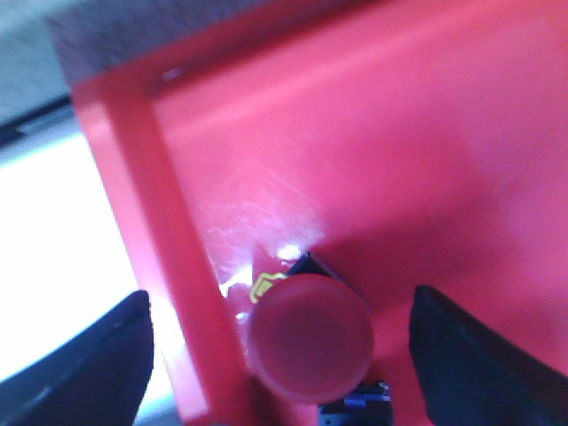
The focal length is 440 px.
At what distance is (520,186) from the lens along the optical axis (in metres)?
0.191

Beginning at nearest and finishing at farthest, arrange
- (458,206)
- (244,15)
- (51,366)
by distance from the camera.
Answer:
(51,366), (244,15), (458,206)

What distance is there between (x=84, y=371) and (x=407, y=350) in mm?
152

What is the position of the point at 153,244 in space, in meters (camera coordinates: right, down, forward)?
(-0.052, 0.017, 0.179)

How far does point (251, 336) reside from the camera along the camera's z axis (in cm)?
12.9

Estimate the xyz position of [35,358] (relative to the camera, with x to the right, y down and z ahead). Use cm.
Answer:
(-12.0, 7.6, 21.5)

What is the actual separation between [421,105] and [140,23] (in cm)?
12.4

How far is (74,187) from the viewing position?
21.7 cm

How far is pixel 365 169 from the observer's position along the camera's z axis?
0.661 feet

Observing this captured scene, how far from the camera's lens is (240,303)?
20.2cm

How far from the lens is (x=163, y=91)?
20.4 cm

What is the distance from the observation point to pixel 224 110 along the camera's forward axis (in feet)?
0.676

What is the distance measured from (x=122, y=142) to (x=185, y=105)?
0.038 m

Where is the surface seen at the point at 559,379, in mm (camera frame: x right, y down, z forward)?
(46, 29, 73)

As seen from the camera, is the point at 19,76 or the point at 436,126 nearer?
the point at 19,76

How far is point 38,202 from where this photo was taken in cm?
21.8

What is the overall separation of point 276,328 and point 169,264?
0.072m

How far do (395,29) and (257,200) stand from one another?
0.100 m

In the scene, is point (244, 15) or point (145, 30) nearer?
point (145, 30)

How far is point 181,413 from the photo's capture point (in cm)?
17.4

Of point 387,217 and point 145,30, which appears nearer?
point 145,30

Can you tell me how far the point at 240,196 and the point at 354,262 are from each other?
61mm

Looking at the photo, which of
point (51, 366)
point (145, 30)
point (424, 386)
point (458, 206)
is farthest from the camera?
point (458, 206)
